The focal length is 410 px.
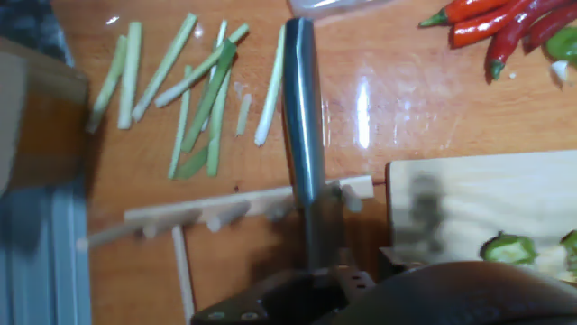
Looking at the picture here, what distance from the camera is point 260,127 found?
1.355ft

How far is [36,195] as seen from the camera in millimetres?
436

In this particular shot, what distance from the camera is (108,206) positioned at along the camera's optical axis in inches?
16.89

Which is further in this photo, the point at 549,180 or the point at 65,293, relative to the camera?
the point at 65,293

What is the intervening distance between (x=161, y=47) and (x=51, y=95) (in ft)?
0.38

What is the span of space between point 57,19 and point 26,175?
18.3 cm

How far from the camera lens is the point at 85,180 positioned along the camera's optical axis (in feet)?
1.42

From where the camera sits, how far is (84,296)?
428 millimetres

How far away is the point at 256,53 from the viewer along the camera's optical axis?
16.51 inches

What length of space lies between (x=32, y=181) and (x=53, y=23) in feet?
0.59

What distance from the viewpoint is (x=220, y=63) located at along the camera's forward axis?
0.41 meters

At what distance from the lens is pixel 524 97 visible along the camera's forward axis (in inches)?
15.71

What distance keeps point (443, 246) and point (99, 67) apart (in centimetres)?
39.1

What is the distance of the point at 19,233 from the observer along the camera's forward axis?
17.16 inches

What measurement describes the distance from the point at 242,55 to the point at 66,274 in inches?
11.59

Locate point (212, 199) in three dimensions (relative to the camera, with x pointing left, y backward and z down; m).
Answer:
(0.084, -0.419, 0.037)

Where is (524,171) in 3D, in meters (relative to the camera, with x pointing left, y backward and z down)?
(-0.217, -0.386, 0.006)

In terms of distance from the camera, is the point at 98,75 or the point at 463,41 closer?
the point at 463,41

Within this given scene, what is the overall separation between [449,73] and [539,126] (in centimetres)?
10.0

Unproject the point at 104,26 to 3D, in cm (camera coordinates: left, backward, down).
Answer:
(19.9, -42.9, -14.4)

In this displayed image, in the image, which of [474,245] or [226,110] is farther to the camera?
[226,110]
